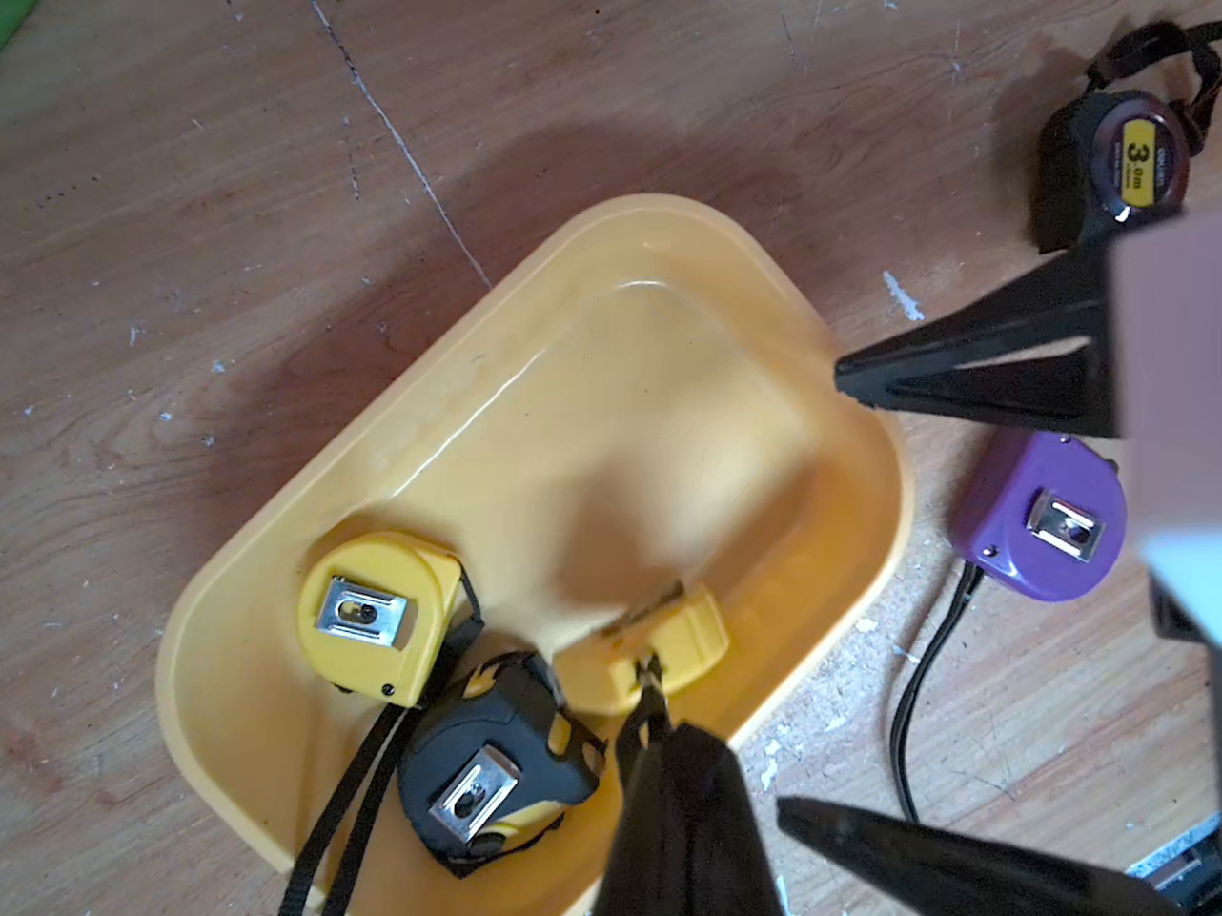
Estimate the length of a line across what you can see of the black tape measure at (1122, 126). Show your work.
Actual span: about 5.7 cm
Opposite edges: (1071, 102), (1190, 158)
Span in the image = sqrt((1190 - 1071)^2 + (158 - 102)^2) = 132 px
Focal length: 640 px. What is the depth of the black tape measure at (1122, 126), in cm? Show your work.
Depth = focal length * actual span / span in the image = 640 * 5.7 / 132 = 27.6 cm
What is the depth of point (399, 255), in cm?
26.7
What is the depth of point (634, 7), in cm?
27.8
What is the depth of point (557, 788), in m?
0.243
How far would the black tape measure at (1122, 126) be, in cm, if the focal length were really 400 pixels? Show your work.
Depth = focal length * actual span / span in the image = 400 * 5.7 / 132 = 17.3 cm
